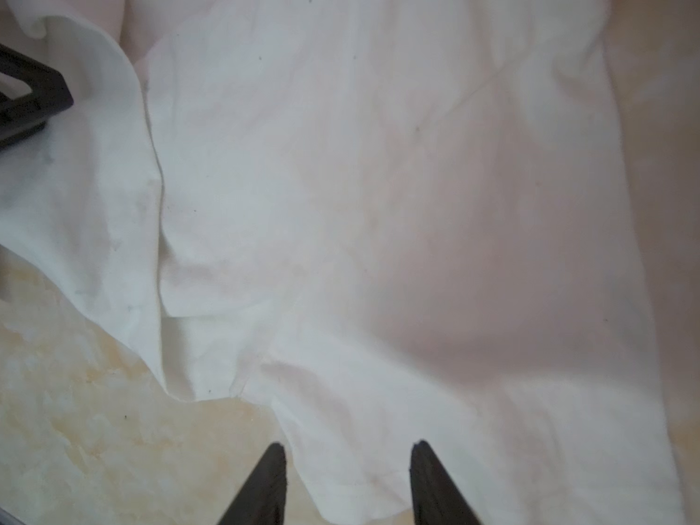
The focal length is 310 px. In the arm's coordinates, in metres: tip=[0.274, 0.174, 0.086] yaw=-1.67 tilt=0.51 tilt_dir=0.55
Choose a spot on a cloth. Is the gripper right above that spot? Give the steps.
Cloth: pixel (374, 262)
Where the gripper would land: (384, 376)
Gap right in the image ≈ -0.004 m
Gap up in the image ≈ 0.055 m
Image right, in the arm's axes = (cos(yaw), sin(yaw)) = (cos(-1.67), sin(-1.67)) = (-0.099, -0.995)
Image up, in the arm's axes = (-sin(yaw), cos(yaw)) = (0.995, -0.099)
Move = gap right × image right + gap up × image up = -0.004 × (-0.099, -0.995) + 0.055 × (0.995, -0.099) = (0.055, -0.001) m
Target = tip + move = (0.274, 0.174) + (0.055, -0.001) = (0.329, 0.173) m
Length of the move = √(0.055² + (-0.001)²) = 0.055 m
Lined up (within 0.02 m)? 0.055 ≥ 0.02, so no
